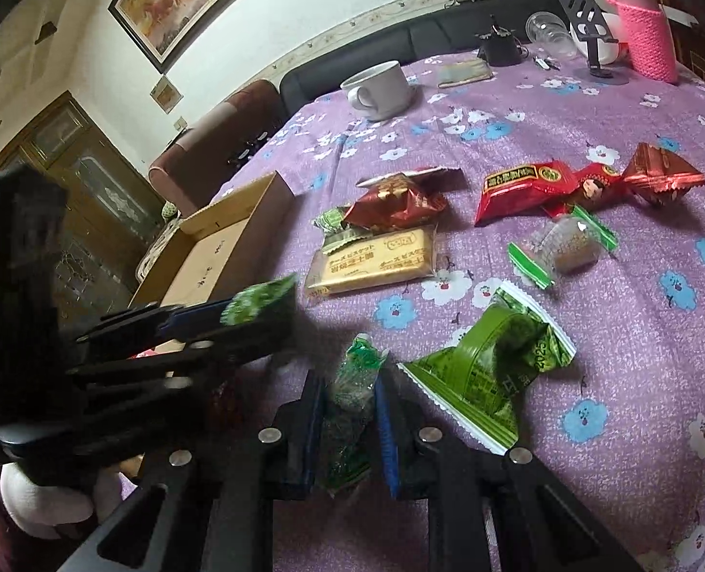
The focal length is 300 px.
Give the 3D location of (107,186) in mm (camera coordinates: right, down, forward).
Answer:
(-2583, -1093, 2213)

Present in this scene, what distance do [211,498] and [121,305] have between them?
3374 millimetres

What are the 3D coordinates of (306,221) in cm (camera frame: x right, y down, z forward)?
(-4.2, -5.8, 26.3)

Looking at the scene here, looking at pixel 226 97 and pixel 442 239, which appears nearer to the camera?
pixel 442 239

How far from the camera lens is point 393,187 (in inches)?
6.90

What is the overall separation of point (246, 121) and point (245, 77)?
1.728ft

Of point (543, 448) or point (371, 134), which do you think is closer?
point (543, 448)

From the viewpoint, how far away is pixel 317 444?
8.3 cm

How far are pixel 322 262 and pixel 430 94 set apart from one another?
11.03 inches

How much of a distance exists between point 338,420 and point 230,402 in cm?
8.3

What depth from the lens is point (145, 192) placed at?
261.8 cm

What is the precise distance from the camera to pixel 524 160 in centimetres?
17.5

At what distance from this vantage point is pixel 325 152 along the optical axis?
1.138ft

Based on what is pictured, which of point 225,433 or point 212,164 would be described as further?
point 212,164

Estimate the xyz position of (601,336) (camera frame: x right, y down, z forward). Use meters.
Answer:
(0.106, 0.020, 0.092)

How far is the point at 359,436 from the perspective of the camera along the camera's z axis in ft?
0.35

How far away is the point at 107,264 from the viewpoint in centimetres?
229.0

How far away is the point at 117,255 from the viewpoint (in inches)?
94.08

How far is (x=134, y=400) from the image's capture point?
67 millimetres

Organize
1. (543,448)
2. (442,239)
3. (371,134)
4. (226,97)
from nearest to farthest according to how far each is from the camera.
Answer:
(543,448) < (442,239) < (371,134) < (226,97)

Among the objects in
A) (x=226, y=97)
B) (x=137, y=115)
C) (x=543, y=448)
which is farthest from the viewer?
(x=137, y=115)

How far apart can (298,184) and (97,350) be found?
271mm

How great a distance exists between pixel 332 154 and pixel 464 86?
0.672 feet
